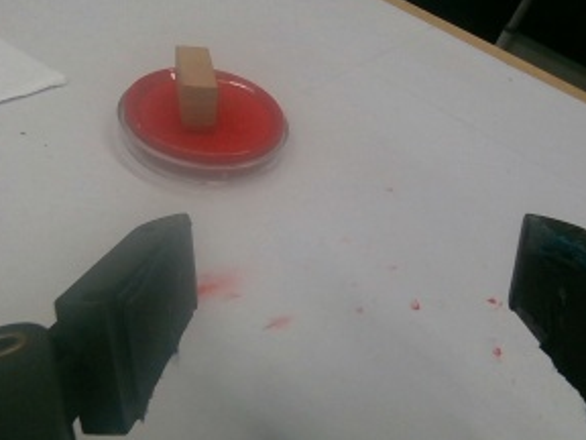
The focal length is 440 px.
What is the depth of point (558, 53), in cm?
146.8
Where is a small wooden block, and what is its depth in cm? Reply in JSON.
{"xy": [196, 82], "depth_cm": 18.5}
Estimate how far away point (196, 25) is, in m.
0.303
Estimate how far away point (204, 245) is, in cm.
17.6
